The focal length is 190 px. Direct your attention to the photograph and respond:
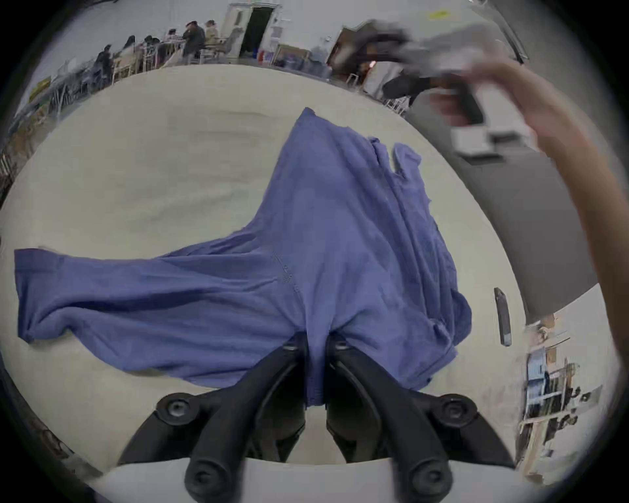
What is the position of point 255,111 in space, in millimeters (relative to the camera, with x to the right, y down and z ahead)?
(-132, -313, 327)

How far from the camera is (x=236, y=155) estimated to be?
23.3 centimetres

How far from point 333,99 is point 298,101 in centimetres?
26.4

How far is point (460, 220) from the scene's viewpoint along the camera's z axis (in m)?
0.411

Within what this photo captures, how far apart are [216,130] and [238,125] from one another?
4.5 centimetres

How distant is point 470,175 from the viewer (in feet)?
2.170

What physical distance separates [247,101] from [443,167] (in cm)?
79.1

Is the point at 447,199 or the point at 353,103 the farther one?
the point at 353,103

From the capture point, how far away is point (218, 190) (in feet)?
0.639

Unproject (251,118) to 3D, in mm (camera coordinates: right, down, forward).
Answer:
(-129, -272, 304)

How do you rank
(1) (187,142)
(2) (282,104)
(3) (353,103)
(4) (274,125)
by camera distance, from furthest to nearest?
(3) (353,103), (2) (282,104), (4) (274,125), (1) (187,142)

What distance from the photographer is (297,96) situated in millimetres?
479

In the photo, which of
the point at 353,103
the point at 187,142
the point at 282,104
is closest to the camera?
the point at 187,142

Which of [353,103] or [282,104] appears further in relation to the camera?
[353,103]

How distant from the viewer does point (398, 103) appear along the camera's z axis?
13.687 feet

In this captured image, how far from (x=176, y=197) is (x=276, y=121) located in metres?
0.277

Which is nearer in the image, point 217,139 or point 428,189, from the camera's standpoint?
point 217,139

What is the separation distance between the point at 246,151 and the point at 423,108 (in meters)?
1.307

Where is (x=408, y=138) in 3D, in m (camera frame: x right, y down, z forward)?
(0.412, -0.505, 0.660)

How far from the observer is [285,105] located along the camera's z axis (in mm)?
396

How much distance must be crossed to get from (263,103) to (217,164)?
30.1cm

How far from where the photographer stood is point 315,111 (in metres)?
0.432

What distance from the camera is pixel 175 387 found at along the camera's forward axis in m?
0.093
